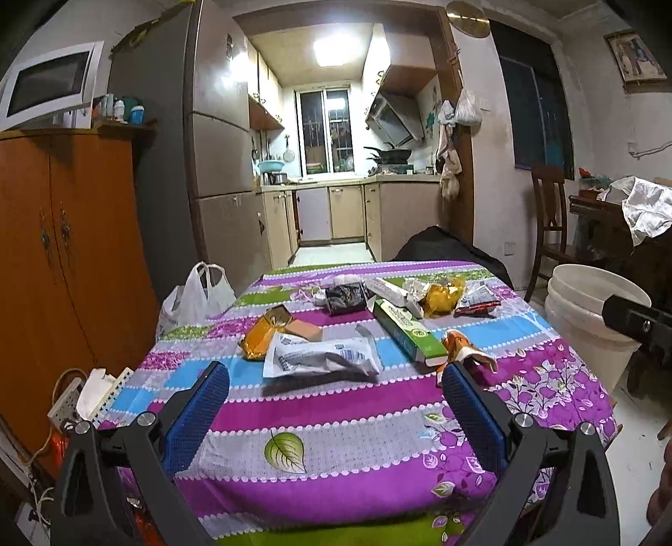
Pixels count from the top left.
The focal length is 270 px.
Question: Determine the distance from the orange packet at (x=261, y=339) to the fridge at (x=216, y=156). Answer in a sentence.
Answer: The orange packet at (x=261, y=339) and the fridge at (x=216, y=156) are 92.3 cm apart.

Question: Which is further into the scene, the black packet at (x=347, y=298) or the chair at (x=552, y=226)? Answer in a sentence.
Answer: Of the black packet at (x=347, y=298) and the chair at (x=552, y=226), the camera is farther from the chair.

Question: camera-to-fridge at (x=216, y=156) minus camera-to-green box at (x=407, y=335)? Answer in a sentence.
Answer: Seen from the camera, the fridge at (x=216, y=156) lies further off than the green box at (x=407, y=335) by about 63.1 cm.

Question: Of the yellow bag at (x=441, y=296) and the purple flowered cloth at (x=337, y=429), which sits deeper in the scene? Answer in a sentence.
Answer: Ranking the yellow bag at (x=441, y=296) and the purple flowered cloth at (x=337, y=429) by depth, the farther comes out as the yellow bag.

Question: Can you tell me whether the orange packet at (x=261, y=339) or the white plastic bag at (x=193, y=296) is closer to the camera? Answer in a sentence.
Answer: Of the orange packet at (x=261, y=339) and the white plastic bag at (x=193, y=296), the one in front from the camera's view is the orange packet.

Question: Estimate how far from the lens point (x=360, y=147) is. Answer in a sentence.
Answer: From the viewpoint of this photo, point (x=360, y=147) is 342.3 cm away.

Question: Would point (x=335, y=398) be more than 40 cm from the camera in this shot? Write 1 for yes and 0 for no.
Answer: 0

